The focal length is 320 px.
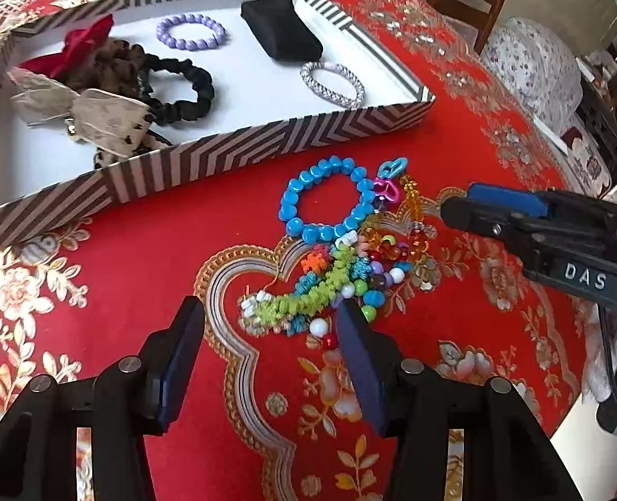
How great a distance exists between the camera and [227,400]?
0.14 metres

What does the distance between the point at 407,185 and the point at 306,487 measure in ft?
0.66

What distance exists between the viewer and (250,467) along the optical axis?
12.5 centimetres

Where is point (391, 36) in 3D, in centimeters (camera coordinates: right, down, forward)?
(12.4, -28.8, 35.0)

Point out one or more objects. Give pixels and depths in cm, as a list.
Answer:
- tray [222, 157]: 16.2 cm

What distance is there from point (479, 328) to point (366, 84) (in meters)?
0.23

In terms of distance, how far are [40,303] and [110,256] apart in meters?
0.05

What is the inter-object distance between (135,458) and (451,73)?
0.48 metres

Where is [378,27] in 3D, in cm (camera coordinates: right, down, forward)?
(10.7, -30.3, 35.1)

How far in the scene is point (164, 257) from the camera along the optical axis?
0.497ft

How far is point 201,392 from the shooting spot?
133 mm

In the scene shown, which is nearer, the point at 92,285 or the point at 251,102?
the point at 92,285

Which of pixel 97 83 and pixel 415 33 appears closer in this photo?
pixel 97 83

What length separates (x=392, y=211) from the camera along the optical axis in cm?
21.1

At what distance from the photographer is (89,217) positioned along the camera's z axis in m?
0.14

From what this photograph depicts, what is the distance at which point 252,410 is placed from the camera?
137mm

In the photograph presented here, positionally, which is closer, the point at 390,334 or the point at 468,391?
the point at 468,391

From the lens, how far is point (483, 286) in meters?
0.21
